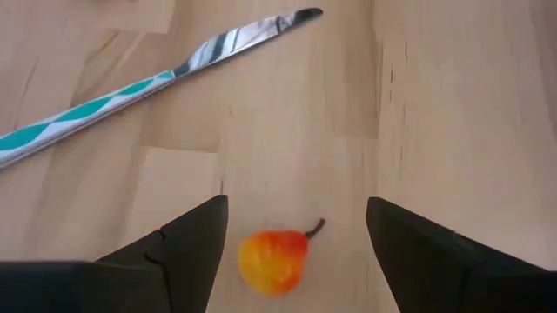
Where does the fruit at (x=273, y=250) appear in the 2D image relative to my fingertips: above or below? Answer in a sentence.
In the 2D image, the fruit at (x=273, y=250) is below the fingertips.
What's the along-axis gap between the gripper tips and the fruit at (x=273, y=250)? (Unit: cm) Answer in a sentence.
The approach-axis offset between the TCP and the fruit at (x=273, y=250) is 0.7 centimetres.
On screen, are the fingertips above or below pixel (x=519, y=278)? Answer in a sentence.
In the image, the fingertips are above pixel (x=519, y=278).
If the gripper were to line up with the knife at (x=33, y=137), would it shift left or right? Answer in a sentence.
With the gripper as reference, the knife at (x=33, y=137) sits to the left.
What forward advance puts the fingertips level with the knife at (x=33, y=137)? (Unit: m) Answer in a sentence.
Only counting the approach direction, the knife at (x=33, y=137) is forward of the fingertip plane by 0.051 metres.
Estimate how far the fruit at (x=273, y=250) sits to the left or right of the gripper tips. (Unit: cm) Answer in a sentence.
The left-right offset of the fruit at (x=273, y=250) with respect to the end effector is 1.1 centimetres left.
